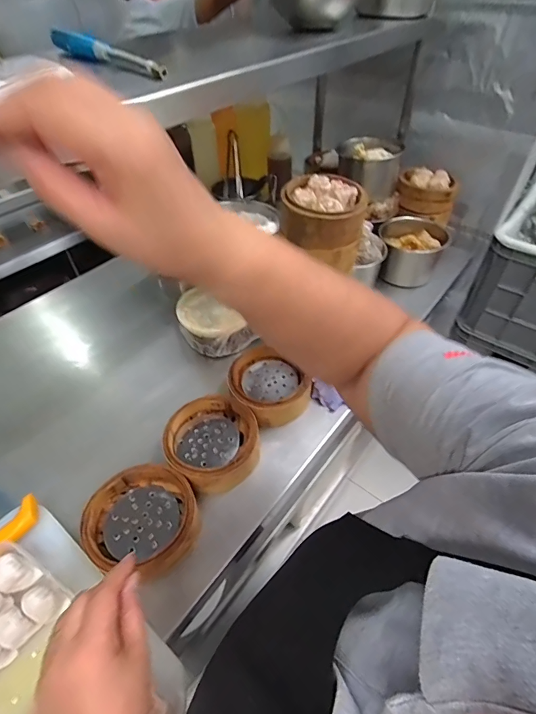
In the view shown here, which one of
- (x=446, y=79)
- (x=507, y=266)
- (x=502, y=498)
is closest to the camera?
(x=502, y=498)

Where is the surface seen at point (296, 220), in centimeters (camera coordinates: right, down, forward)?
(4.6, -21.7, 59.8)

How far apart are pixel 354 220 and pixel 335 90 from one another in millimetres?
569

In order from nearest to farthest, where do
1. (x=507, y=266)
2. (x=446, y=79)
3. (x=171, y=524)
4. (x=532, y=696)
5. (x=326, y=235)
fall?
1. (x=532, y=696)
2. (x=171, y=524)
3. (x=326, y=235)
4. (x=446, y=79)
5. (x=507, y=266)

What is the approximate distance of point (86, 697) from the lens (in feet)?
0.835

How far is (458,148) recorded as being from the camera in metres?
0.870

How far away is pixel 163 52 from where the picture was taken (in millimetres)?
1342

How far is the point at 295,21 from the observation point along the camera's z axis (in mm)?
572

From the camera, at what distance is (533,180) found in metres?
1.032

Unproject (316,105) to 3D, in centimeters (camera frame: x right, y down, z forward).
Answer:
(12.8, -66.4, 99.1)

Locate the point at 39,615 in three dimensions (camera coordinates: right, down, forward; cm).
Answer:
(-25.9, 29.4, 42.6)

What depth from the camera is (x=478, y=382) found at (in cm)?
25.0

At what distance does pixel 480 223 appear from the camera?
3.210 feet

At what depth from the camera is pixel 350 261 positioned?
66.2 centimetres

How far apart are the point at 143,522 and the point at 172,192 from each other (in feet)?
1.538

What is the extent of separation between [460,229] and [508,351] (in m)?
0.416

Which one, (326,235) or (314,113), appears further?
(314,113)

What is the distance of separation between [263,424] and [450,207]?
0.726 m

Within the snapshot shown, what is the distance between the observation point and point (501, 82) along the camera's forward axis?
74.1cm

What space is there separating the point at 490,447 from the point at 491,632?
9.4 cm

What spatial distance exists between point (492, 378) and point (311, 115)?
40.36 inches

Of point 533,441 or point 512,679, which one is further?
point 533,441
